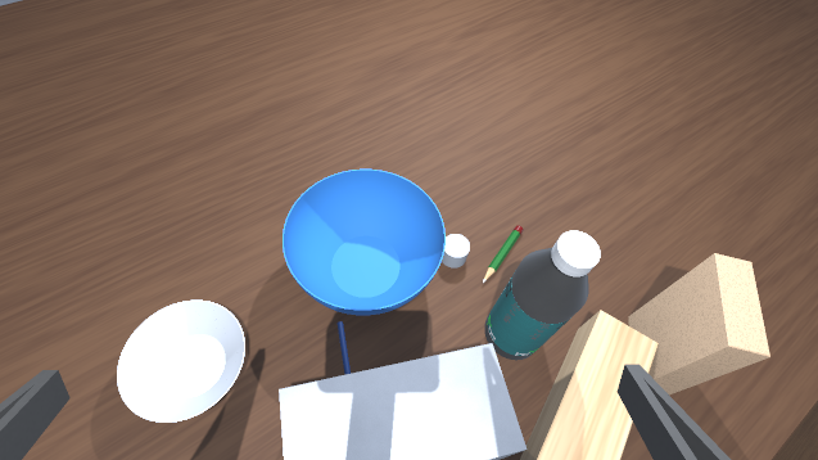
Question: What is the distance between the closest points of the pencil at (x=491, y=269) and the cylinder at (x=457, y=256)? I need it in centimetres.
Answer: 2.5 cm

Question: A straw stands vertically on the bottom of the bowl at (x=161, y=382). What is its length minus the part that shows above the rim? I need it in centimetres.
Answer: 2.6 cm

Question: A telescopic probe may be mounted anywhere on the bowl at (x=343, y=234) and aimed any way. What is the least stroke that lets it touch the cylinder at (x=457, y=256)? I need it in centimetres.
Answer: 2.0 cm

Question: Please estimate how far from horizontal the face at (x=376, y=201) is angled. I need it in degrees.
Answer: 59 deg

